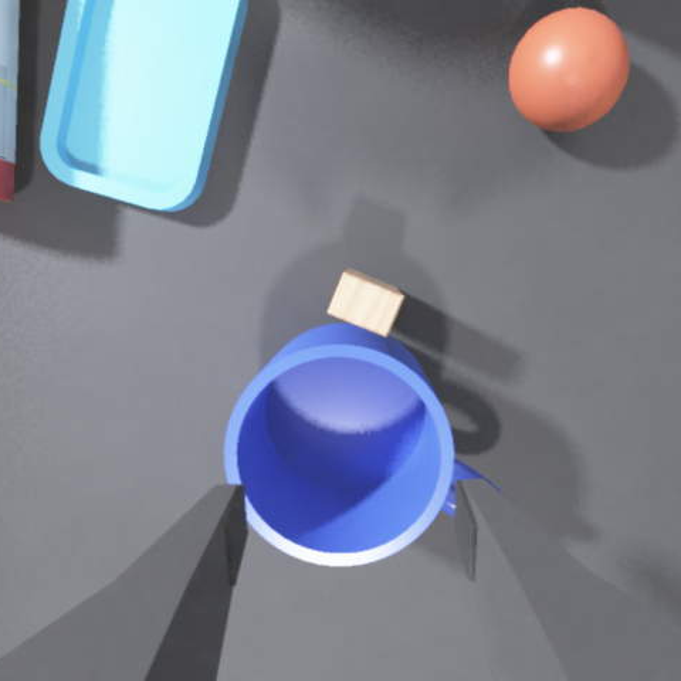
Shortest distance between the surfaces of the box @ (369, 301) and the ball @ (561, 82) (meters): 0.083 m
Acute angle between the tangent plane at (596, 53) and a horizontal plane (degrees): 9°
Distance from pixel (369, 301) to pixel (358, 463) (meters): 0.090 m
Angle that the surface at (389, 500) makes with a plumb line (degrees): 0°
